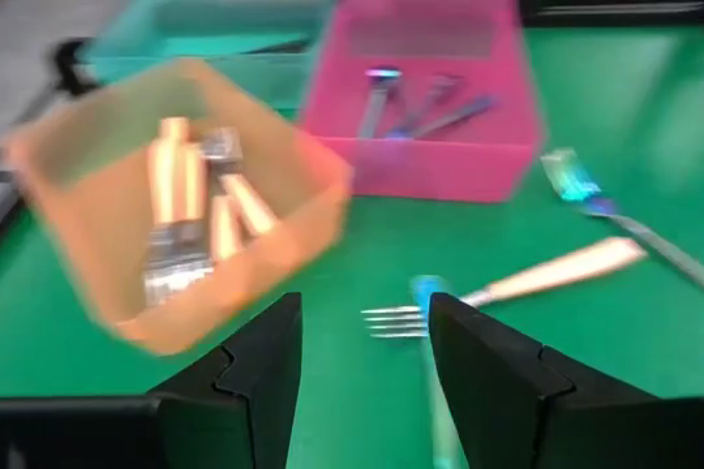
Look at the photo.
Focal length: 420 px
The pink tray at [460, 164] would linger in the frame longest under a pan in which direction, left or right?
right
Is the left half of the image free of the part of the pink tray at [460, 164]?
yes
